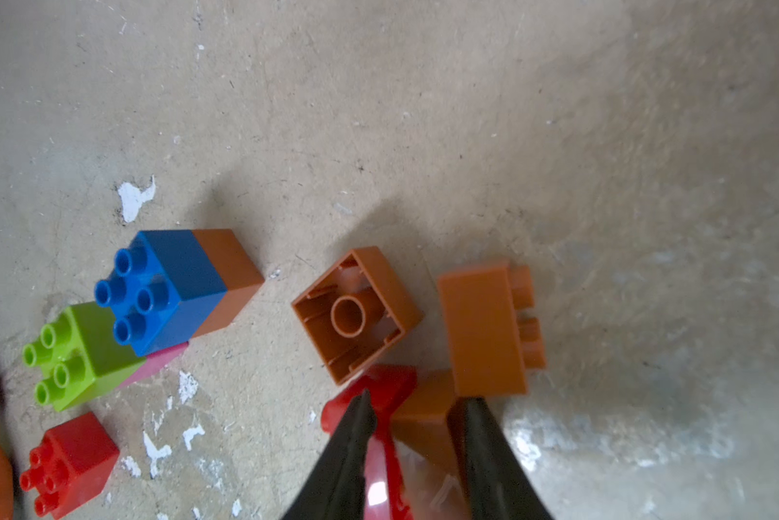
- range to the orange-brown brick @ (425,417) from gripper tips (centimetres): 0.4
